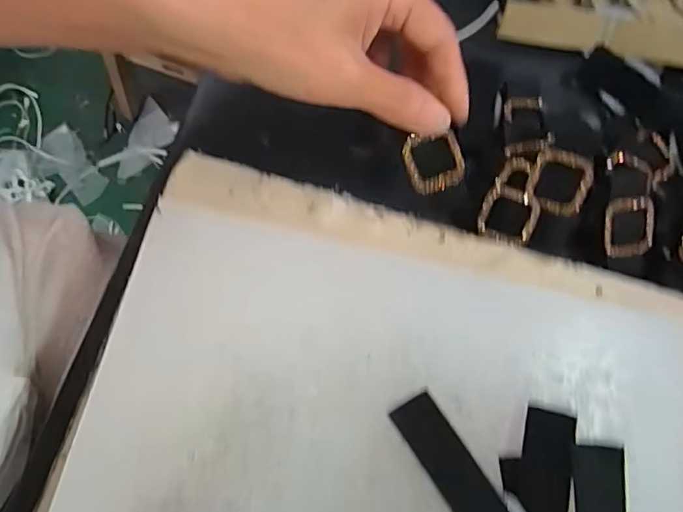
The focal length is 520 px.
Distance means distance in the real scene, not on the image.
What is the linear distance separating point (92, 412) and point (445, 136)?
0.687ft

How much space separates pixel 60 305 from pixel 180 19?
0.23 meters

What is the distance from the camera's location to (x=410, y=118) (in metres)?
0.25

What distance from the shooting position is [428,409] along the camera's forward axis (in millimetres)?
217

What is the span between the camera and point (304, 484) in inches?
8.44

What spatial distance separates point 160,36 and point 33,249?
0.732ft

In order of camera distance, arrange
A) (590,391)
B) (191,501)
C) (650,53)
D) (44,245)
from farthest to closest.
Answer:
1. (44,245)
2. (650,53)
3. (590,391)
4. (191,501)

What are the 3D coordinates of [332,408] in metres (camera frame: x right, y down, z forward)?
(-0.004, 0.065, 0.222)

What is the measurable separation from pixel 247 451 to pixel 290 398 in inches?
1.07

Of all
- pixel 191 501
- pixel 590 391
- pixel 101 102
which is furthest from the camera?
pixel 101 102

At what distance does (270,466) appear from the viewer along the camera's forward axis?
216 mm

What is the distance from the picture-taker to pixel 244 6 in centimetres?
21.2

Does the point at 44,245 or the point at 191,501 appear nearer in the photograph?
the point at 191,501

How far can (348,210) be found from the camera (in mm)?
267

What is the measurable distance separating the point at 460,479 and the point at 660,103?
24.2 centimetres

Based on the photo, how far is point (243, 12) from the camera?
0.695 ft

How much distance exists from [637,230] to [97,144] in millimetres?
1075

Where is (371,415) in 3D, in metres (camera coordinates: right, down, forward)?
(0.012, 0.067, 0.220)

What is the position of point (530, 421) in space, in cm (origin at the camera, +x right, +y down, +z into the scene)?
(7.9, 6.9, 21.8)

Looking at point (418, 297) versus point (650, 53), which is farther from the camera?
point (650, 53)

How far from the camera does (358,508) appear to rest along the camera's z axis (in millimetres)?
211

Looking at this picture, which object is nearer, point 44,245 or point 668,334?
point 668,334

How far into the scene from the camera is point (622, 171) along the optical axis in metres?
0.28
